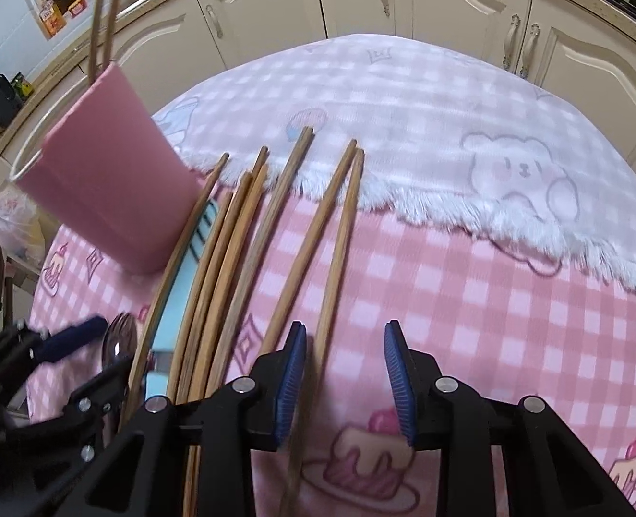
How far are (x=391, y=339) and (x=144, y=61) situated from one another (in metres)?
1.069

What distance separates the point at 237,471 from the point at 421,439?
0.045m

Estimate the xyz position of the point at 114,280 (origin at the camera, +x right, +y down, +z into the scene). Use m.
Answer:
(-0.146, 0.016, 0.175)

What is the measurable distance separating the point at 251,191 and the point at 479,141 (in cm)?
14.4

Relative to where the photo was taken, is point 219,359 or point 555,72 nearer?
point 219,359

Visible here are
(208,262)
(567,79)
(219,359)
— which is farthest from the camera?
(567,79)

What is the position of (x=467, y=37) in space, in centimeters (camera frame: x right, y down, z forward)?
(33.6, -52.1, 48.3)

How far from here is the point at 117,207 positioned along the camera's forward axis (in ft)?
0.401

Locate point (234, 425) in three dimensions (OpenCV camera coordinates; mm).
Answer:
(-22, 42, 65)

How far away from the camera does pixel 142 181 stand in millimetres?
129

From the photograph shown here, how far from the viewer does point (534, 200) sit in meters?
0.133

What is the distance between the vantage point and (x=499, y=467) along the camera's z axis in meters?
0.087

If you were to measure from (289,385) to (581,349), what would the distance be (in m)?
0.139

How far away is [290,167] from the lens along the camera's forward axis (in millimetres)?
171

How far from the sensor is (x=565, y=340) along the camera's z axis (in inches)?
4.05

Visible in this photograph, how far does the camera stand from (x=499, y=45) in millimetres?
425

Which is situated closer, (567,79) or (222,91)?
(222,91)

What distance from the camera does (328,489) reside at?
0.335ft

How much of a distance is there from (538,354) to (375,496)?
9.9cm

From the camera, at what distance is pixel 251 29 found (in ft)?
2.637

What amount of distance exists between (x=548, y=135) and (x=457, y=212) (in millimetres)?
110

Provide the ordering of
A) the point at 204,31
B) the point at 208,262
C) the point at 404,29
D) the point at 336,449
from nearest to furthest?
1. the point at 336,449
2. the point at 208,262
3. the point at 404,29
4. the point at 204,31
